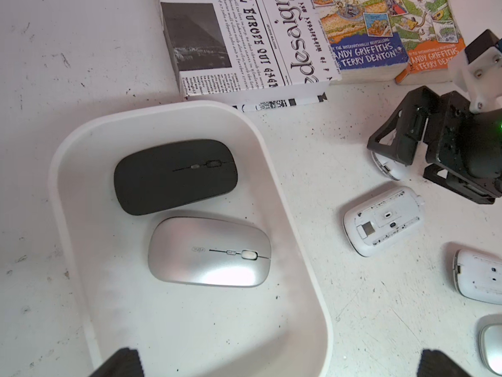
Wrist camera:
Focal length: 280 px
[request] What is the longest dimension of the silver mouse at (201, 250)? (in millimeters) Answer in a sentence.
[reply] That's around 109mm.
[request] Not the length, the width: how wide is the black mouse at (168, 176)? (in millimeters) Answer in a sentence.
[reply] My estimate is 57mm.
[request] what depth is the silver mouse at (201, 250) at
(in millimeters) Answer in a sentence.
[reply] I'd say 253mm.
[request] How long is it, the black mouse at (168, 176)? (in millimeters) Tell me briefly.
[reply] 111mm end to end.
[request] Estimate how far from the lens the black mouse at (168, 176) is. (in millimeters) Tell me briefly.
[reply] Somewhere near 266mm.
